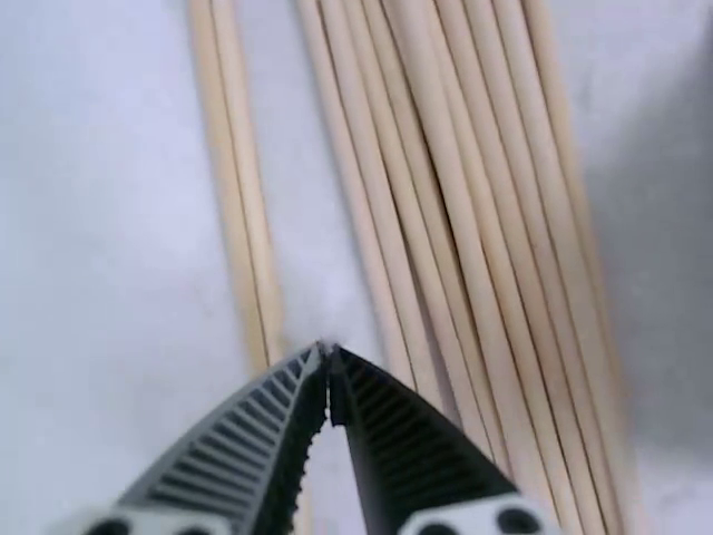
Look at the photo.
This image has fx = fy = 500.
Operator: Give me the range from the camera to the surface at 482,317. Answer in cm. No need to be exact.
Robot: 13 centimetres
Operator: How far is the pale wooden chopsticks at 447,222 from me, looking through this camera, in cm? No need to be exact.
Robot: 13 centimetres
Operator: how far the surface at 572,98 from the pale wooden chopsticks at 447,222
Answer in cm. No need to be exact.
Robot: 4 centimetres
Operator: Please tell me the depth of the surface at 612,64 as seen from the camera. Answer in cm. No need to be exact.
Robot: 12 centimetres
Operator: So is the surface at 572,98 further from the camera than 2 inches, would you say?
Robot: Yep
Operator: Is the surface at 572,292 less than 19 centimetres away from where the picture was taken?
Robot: Yep
